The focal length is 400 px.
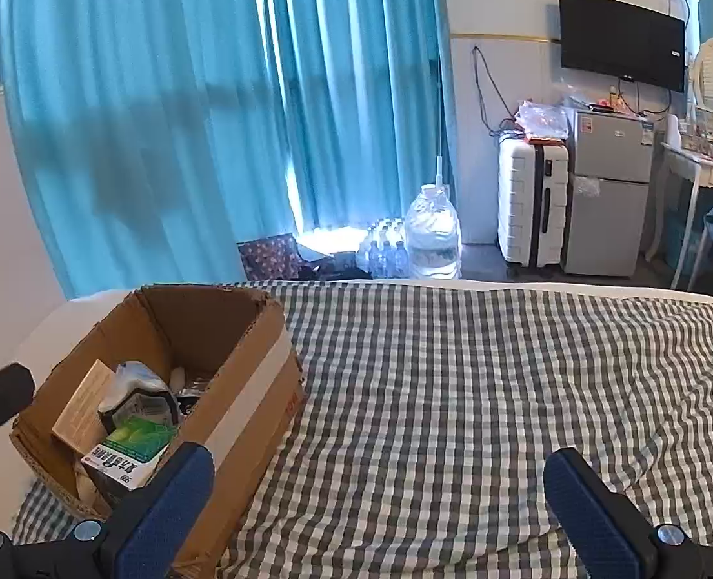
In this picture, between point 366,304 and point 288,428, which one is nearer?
point 288,428

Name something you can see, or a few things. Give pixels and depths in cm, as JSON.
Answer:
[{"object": "checked cloth", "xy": [446, 390], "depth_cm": 43.0}]

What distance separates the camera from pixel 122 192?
0.973 metres

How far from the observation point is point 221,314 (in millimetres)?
423

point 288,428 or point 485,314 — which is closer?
point 288,428

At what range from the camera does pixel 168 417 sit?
33.5 cm

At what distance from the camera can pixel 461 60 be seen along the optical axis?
1.672 meters

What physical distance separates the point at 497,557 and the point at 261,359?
0.270 meters

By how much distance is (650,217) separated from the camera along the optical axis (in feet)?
5.503

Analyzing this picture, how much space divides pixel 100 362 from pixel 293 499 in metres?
0.253

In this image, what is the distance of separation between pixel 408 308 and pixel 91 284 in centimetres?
87.7

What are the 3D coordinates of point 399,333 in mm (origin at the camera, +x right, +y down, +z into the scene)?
(56, 56, 514)

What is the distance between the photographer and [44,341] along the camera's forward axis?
2.029 ft

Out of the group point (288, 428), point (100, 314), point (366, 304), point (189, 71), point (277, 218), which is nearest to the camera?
point (288, 428)

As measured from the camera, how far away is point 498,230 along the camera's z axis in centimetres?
196.9

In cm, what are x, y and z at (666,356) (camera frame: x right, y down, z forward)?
(39.6, 7.5, 39.1)

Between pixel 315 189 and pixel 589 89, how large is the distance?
1584mm

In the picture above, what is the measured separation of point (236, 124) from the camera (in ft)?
5.450
